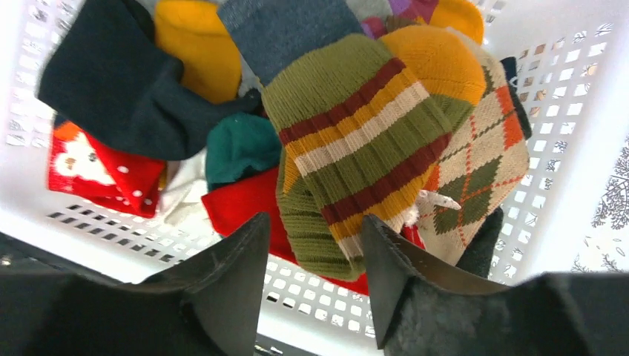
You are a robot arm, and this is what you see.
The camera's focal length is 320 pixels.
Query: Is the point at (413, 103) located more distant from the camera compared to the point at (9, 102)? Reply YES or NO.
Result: NO.
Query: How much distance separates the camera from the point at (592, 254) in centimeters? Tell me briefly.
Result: About 25.3 cm from the camera.
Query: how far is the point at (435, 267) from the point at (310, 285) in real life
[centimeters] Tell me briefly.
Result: Best guess: 14.5 cm.
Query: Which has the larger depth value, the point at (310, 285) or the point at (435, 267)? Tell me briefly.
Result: Farther: the point at (310, 285)
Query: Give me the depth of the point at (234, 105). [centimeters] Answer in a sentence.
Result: The point at (234, 105) sits about 21.3 cm away.
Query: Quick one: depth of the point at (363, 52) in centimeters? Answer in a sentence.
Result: The camera is 17.4 cm from the point at (363, 52).
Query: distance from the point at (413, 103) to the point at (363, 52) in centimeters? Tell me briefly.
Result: Best guess: 4.2 cm.
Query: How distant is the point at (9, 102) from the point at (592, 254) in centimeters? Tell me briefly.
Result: Approximately 43.3 cm.
